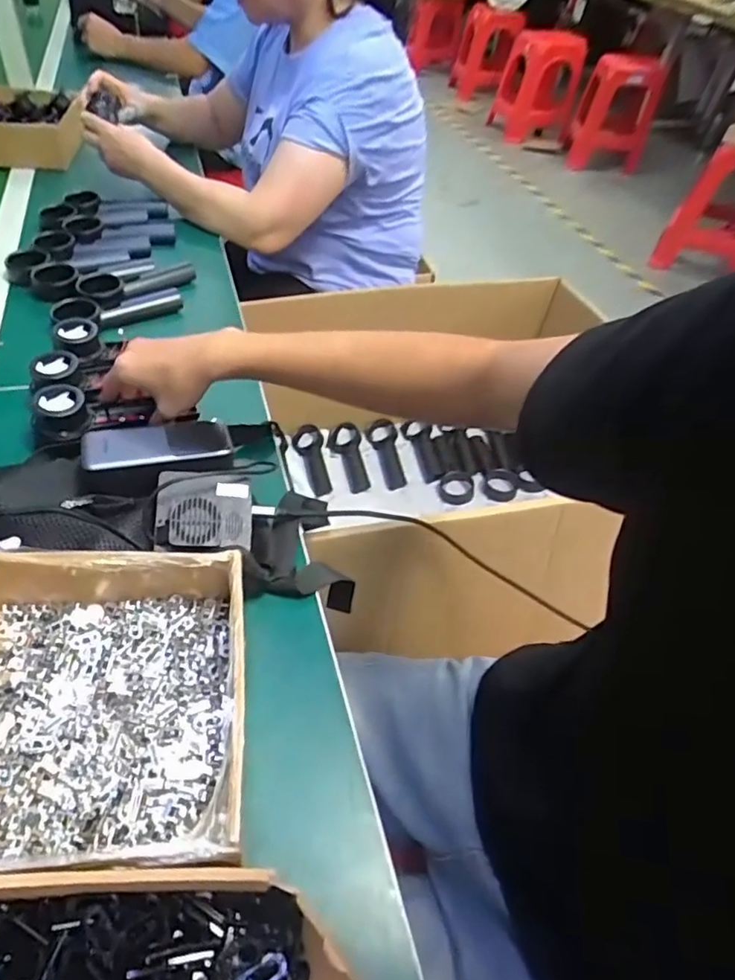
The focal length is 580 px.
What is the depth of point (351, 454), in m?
1.060
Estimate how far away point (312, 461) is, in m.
1.034
